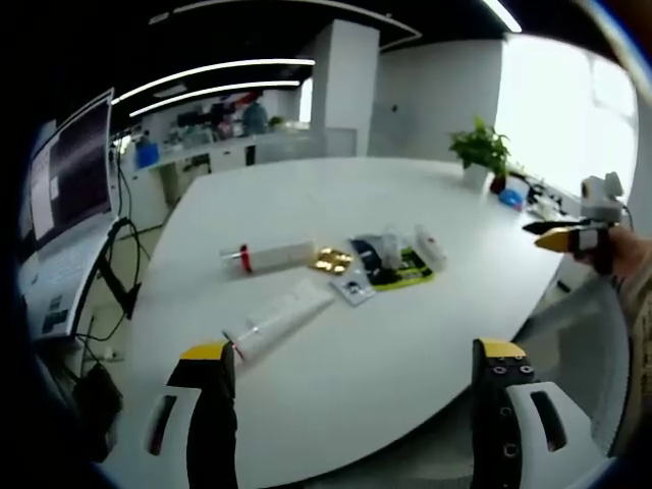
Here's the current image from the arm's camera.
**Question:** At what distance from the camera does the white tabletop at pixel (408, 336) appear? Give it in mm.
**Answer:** Around 255 millimeters.

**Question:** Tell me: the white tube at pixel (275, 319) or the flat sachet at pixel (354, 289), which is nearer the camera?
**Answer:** The white tube.

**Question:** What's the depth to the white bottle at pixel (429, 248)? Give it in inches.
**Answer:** Around 15.3 inches.

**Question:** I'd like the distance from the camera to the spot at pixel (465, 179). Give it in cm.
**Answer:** Around 96.1 centimeters.

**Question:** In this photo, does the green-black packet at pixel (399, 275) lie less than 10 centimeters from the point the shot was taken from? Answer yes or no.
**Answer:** No.

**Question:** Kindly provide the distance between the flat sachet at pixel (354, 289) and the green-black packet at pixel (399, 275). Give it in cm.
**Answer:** Around 8.4 centimeters.

